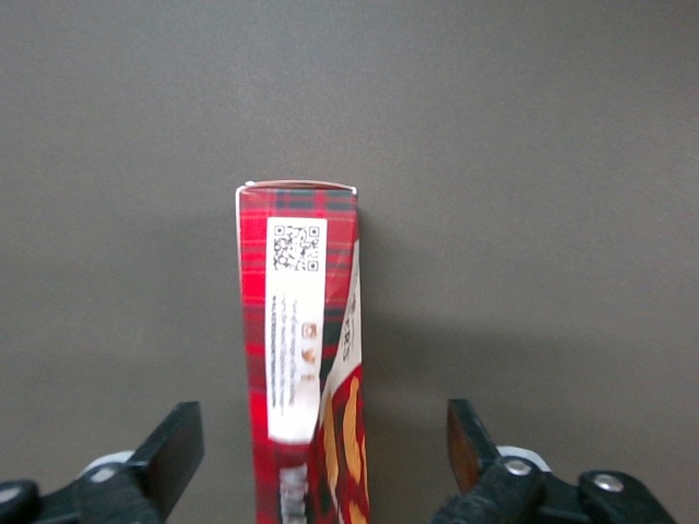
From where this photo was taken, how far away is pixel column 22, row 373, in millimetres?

From the lens, pixel column 22, row 373 is about 245 mm away.

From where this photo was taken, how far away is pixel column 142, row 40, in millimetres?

From the lens, pixel column 142, row 40 is about 232 mm away.

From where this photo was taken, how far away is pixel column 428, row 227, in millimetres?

From the lens, pixel column 428, row 227 is about 236 mm away.

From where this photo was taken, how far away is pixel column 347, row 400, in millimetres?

From the lens, pixel column 347, row 400 is about 202 mm away.

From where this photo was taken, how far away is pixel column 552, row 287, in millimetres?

From the lens, pixel column 552, row 287 is about 237 mm away.

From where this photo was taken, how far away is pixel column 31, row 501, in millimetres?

From the lens, pixel column 31, row 501 is about 97 mm away.

